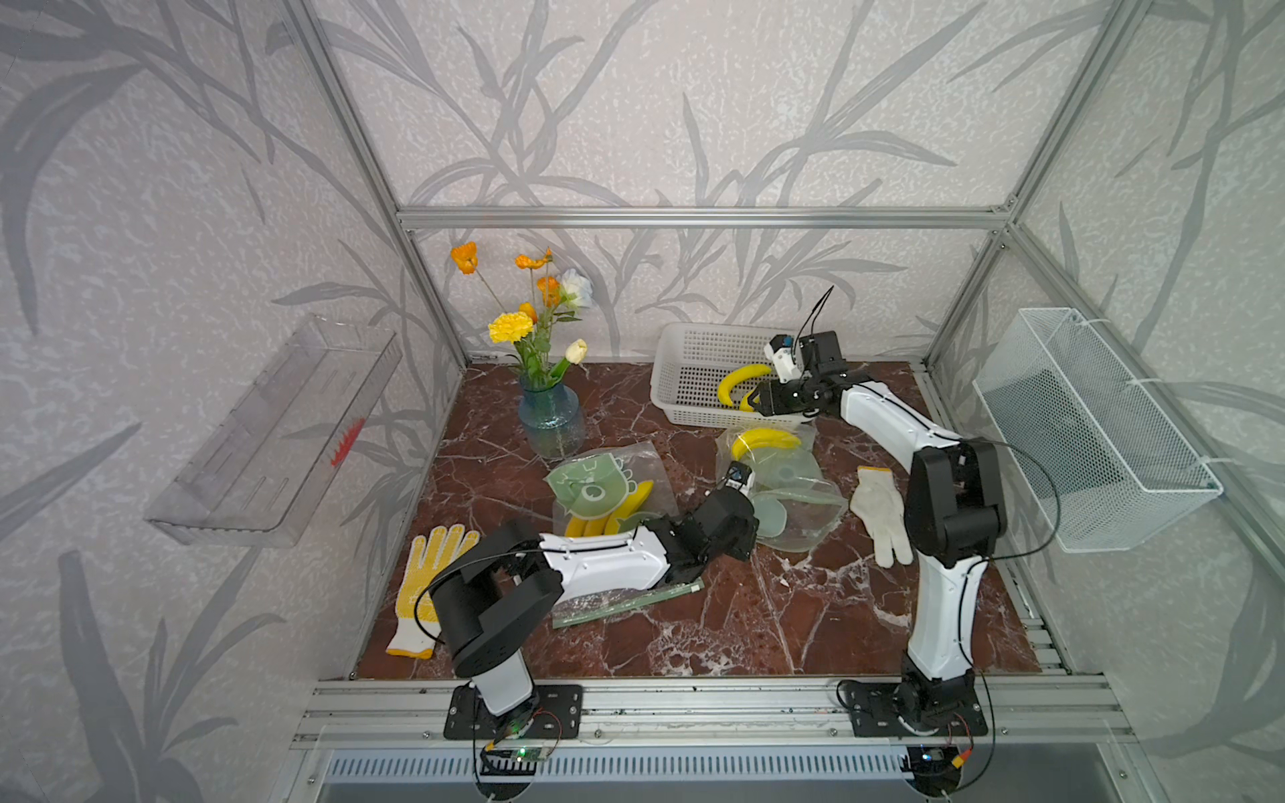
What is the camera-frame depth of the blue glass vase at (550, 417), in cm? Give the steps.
Edges: (519, 417), (581, 417)
True size ≈ 12.1 cm
Size in the image = 581 - 519 = 62 px
Focal length ≈ 490 px
Distance = focal length × true size / size in the image = 490 × 12.1 / 62 = 95.6 cm
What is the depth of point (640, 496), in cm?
96.0
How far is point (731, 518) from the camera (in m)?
0.660
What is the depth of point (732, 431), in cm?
102.6
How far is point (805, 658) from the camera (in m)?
0.804
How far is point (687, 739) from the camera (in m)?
0.737
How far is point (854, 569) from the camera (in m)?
0.899
